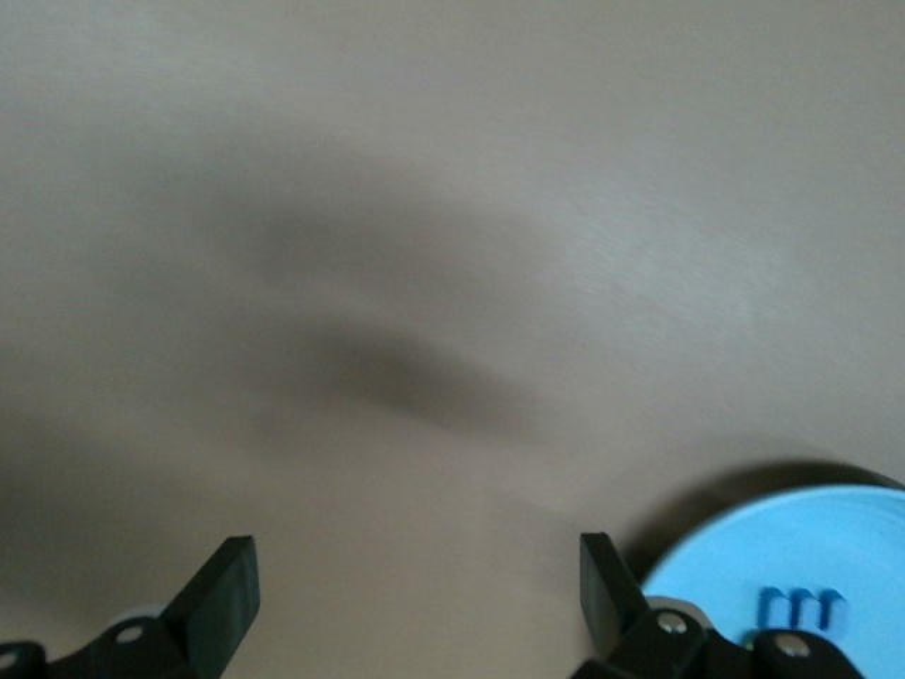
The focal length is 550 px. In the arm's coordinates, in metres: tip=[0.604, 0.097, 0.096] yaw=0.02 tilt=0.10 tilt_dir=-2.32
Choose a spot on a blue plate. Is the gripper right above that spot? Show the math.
Blue plate: pixel (762, 545)
Spot straight below the gripper: (445, 427)
Gap right in the image ≈ 0.151 m
Gap up in the image ≈ -0.054 m
Image right, in the arm's axes = (cos(yaw), sin(yaw)) = (cos(0.02), sin(0.02)) = (1.000, 0.020)
Image up, in the arm's axes = (-sin(yaw), cos(yaw)) = (-0.020, 1.000)
Move = gap right × image right + gap up × image up = 0.151 × (1.000, 0.020) + (-0.054) × (-0.020, 1.000) = (0.152, -0.051) m
Target = tip + move = (0.604, 0.097) + (0.152, -0.051) = (0.756, 0.046) m
Distance to move = √(0.152² + (-0.051)²) = 0.160 m
Lined up (within 0.02 m)? 0.160 ≥ 0.02, so no
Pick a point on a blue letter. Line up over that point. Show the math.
Blue letter: pixel (801, 608)
Spot straight below the gripper: (445, 427)
Gap right in the image ≈ 0.169 m
Gap up in the image ≈ -0.084 m
Image right, in the arm's axes = (cos(yaw), sin(yaw)) = (cos(0.02), sin(0.02)) = (1.000, 0.020)
Image up, in the arm's axes = (-sin(yaw), cos(yaw)) = (-0.020, 1.000)
Move = gap right × image right + gap up × image up = 0.169 × (1.000, 0.020) + (-0.084) × (-0.020, 1.000) = (0.171, -0.081) m
Target = tip + move = (0.604, 0.097) + (0.171, -0.081) = (0.775, 0.016) m
Distance to move = √(0.171² + (-0.081)²) = 0.189 m
Lined up to begin with (within 0.02 m)? 0.189 ≥ 0.02, so no
